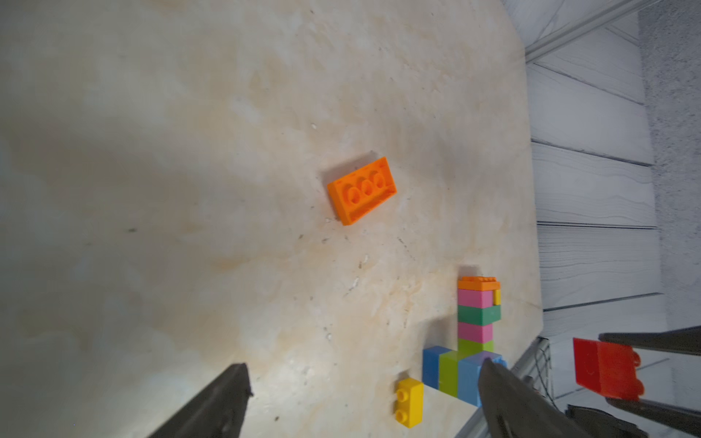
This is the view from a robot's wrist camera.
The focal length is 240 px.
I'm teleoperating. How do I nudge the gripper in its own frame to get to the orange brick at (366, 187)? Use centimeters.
right by 0.6, up by 2.9 and forward by 12.8

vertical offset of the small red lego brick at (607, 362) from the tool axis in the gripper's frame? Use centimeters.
down by 5.3

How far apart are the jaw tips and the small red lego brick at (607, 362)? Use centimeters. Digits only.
17.5

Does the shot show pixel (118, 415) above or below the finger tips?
below

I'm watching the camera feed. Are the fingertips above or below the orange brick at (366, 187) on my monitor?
below

